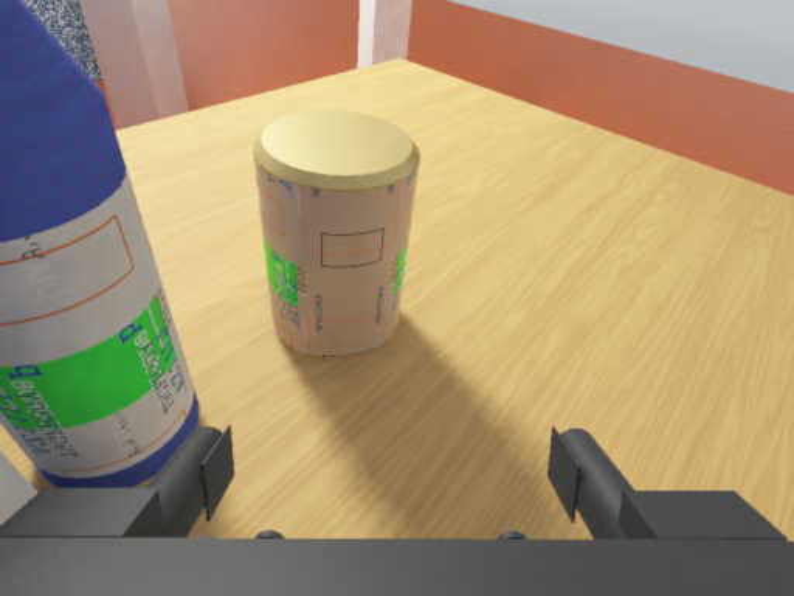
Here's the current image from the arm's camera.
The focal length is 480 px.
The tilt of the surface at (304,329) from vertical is 0 deg.
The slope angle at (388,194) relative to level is 90 deg.
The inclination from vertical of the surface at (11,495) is 0 deg.
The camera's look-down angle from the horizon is 42 deg.
